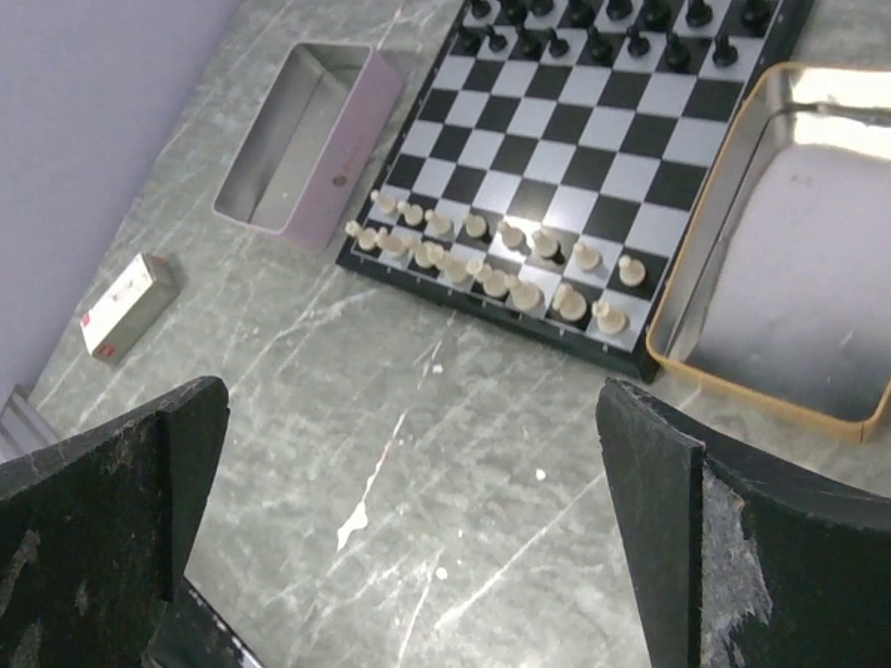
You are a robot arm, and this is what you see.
Could you estimate how far the tan tray at 833,208 is from the camera? No need to be exact.
about 0.38 metres
Could you estimate how far the pawn at 631,273 is from the camera? No need to be exact.
about 0.41 metres
Could you estimate how far the chessboard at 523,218 is from the camera? No need to be exact.
about 0.47 metres
